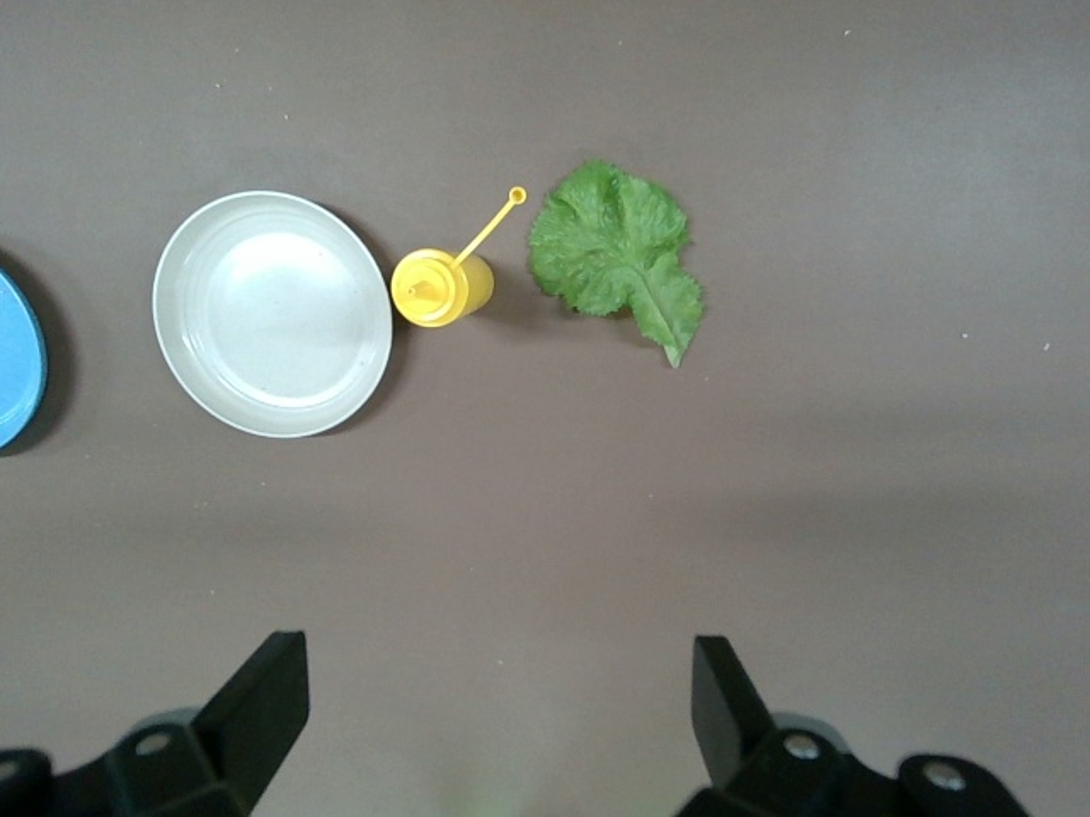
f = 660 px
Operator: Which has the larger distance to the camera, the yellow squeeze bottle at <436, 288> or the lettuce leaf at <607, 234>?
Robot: It would be the lettuce leaf.
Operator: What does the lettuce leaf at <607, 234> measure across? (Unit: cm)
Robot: I'd put it at 14.2 cm.
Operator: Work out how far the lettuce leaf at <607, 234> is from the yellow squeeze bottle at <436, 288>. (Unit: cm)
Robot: Roughly 17.7 cm.
